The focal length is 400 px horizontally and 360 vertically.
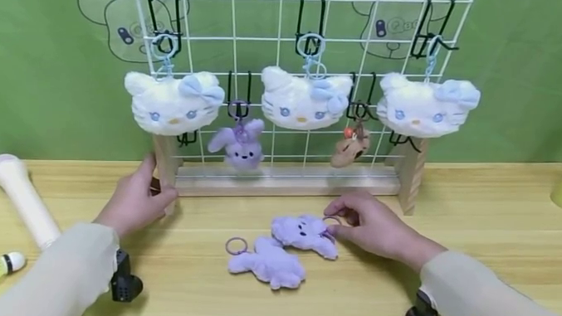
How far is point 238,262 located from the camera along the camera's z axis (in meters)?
0.513

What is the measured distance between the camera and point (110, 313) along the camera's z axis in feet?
1.539

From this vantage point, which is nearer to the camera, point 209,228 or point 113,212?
point 113,212

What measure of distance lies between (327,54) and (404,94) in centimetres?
12.4

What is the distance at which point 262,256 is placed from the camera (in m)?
0.509

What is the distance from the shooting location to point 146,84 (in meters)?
0.437

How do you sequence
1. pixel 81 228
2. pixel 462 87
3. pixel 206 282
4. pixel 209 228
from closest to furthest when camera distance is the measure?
pixel 81 228
pixel 462 87
pixel 206 282
pixel 209 228

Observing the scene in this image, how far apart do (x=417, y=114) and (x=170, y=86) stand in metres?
0.285

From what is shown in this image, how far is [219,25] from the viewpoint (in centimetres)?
48.7

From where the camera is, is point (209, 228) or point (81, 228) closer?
point (81, 228)

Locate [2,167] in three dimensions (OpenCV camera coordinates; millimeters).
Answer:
(-404, 16, 568)

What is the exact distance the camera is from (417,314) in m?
0.445

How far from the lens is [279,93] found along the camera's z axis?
461 millimetres

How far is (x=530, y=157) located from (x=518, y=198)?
98 millimetres

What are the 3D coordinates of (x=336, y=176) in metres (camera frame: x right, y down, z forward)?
(0.085, 0.031, 0.620)

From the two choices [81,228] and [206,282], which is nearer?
[81,228]

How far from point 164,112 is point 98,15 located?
14.9 cm

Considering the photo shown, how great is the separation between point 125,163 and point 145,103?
0.214 metres

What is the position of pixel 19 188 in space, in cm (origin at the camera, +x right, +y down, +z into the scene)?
(-37.0, 4.8, 55.7)

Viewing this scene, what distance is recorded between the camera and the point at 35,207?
54.2cm

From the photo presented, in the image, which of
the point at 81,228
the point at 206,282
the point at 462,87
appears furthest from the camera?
the point at 206,282

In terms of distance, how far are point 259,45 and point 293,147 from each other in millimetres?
218

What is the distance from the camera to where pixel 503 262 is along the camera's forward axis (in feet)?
1.826
